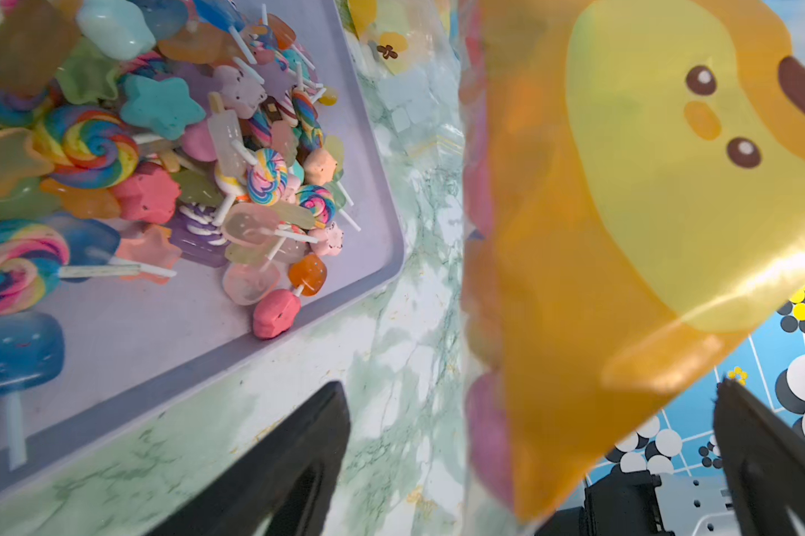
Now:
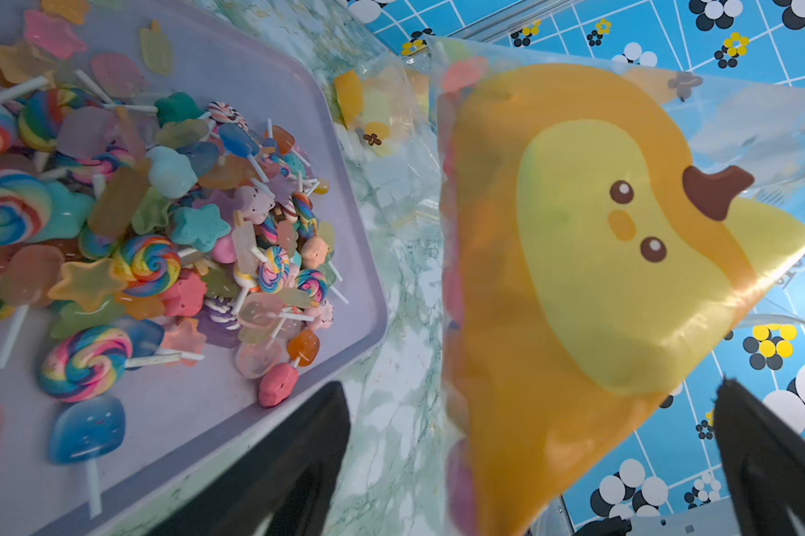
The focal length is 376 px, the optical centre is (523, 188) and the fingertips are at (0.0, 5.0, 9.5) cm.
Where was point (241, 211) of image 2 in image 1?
[220, 96]
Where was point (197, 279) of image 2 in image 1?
[166, 177]
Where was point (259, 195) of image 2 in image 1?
[244, 80]
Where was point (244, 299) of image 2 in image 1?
[229, 208]
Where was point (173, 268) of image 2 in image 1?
[126, 156]
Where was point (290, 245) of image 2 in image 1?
[287, 151]
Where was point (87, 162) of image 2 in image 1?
out of view
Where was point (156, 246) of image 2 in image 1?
[99, 123]
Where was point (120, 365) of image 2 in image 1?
[51, 274]
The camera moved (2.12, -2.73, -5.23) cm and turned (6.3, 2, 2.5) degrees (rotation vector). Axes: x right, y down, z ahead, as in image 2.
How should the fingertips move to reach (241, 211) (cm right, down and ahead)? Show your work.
In image 1: (220, 96)
Lens distortion: small, but non-square pixels can throw off triangulation
Depth ≈ 22.4 cm
Right of the camera = (x - centre x) * depth / focal length = (241 - 523) * 22.4 / 376 = -16.8 cm
Down from the camera = (y - centre y) * depth / focal length = (211 - 188) * 22.4 / 376 = 1.4 cm
From the fingertips = (right, down, depth) - fingertips = (-16.8, 1.4, 22.4) - (0.0, 5.0, 9.5) = (-16.8, -3.6, 12.9) cm
Would the fingertips close on that exact spot? no
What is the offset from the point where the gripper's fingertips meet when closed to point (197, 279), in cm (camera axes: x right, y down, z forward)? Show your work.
In image 1: (166, 177)
Lens distortion: small
With the camera's turn undone = (166, 177) rotated by (-6.3, -2, -2.5) degrees = (139, 235)
Parallax in x = 139 - 197 = -58 px
Pixels from centre = 139 - 523 = -384 px
Depth = (focal length * move right - pixels from centre * move ahead) / parallax = (376 * 2.12 - (-384) * (-5.23)) / (-58) = (797.12 - 2008.32) / (-58) = -1211.2 / (-58) = 20.9 cm
Right of the camera ≈ -18.2 cm
Down from the camera ≈ 4.7 cm
From the fingertips = (right, down, depth) - fingertips = (-18.2, 4.7, 20.9) - (0.0, 5.0, 9.5) = (-18.2, -0.3, 11.4) cm
Would the fingertips close on that exact spot? no
